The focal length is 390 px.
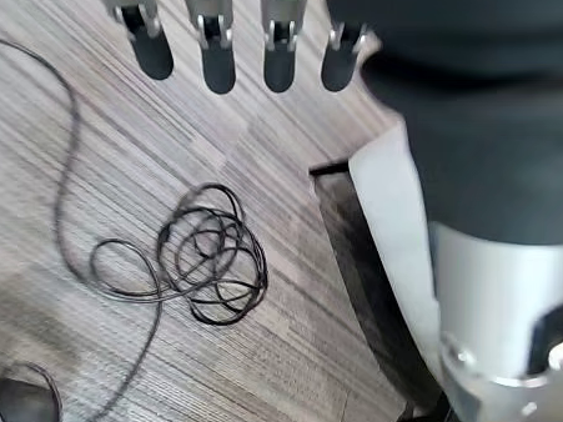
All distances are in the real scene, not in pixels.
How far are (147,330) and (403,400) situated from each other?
25.35 inches

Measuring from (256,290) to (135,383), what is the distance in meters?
0.257

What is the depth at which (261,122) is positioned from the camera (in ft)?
2.829

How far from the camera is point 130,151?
0.642 meters

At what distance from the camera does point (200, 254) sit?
0.671 m

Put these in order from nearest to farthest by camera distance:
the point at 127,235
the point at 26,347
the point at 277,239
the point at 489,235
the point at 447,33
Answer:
the point at 447,33
the point at 489,235
the point at 26,347
the point at 127,235
the point at 277,239

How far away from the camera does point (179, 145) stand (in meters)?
0.707

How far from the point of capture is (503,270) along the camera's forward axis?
89 millimetres

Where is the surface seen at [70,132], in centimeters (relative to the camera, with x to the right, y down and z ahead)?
(-32.4, -11.9, 58.9)

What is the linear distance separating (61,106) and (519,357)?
0.661 metres

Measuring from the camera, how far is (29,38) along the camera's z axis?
1.944 ft

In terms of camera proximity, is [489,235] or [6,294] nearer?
[489,235]

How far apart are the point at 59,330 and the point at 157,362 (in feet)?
0.492

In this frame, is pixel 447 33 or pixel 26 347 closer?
pixel 447 33

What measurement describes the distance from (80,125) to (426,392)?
96.9cm

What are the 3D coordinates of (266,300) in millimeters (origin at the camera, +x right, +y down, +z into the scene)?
(-30, 170, 737)

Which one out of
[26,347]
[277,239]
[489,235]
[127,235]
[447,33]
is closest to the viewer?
[447,33]

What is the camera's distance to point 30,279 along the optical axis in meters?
0.509

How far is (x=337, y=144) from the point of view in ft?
3.352

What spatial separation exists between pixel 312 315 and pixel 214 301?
0.235 metres

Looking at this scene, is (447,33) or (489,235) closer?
(447,33)

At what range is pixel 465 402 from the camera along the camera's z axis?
135mm

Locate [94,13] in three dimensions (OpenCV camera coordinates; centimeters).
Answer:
(-32.4, -34.1, 67.3)
